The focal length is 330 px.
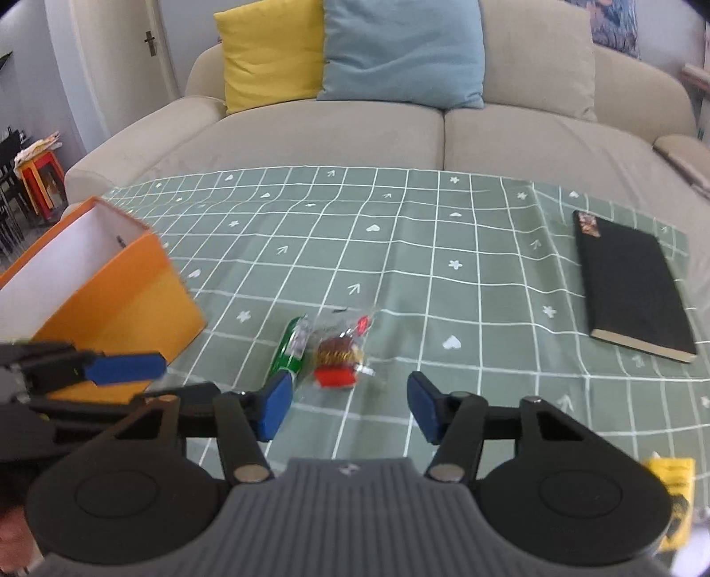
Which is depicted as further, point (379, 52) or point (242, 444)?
point (379, 52)

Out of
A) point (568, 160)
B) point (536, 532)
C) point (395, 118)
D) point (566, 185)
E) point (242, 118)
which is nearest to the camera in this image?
point (536, 532)

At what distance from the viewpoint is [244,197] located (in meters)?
0.485

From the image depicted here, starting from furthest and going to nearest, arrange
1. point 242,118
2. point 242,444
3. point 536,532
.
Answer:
point 242,118 → point 242,444 → point 536,532

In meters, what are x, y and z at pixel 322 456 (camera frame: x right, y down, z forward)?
(-0.019, 0.108, 0.210)

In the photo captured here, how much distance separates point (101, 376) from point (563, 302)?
37.4 cm

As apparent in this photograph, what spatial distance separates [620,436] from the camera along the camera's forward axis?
17.8 centimetres

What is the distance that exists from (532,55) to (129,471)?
103.8 cm

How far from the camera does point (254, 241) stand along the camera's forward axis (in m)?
0.394

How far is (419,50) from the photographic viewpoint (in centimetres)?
64.8

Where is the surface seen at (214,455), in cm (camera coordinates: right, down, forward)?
(-10.1, 11.6, 21.3)

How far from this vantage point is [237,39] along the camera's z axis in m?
0.783

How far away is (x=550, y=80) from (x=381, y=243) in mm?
781

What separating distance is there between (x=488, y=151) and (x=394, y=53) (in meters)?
0.417

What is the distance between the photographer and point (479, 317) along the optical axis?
0.905 ft

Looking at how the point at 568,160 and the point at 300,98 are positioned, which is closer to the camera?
the point at 568,160

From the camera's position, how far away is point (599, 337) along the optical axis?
0.238m

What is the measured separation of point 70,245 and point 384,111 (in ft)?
2.239

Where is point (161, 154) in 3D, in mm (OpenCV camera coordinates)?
(-535, -410, 766)

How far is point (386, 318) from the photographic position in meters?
0.287

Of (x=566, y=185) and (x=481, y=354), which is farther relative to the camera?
(x=566, y=185)

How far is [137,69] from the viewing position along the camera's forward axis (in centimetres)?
180.1

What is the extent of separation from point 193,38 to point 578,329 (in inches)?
67.48
